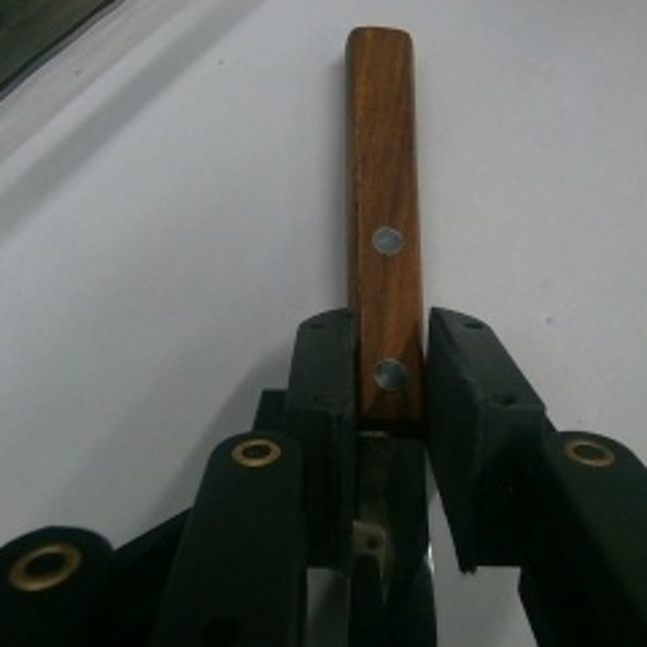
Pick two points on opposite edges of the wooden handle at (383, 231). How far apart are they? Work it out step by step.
Physical size ≈ 1.2 cm
Endpoints: (352, 232), (420, 230)
Apparent size = √((420 - 352)² + (232 - 230)²) = 68 px
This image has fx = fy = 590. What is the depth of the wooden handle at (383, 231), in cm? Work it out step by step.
Distance = focal length × physical size / apparent size = 590 × 1.2 / 68 = 10.4 cm
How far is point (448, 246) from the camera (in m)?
0.126
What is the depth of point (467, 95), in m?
0.145
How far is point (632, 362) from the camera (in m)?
0.117
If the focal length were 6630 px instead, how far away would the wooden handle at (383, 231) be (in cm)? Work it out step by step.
Distance = focal length × physical size / apparent size = 6630 × 1.2 / 68 = 117.0 cm
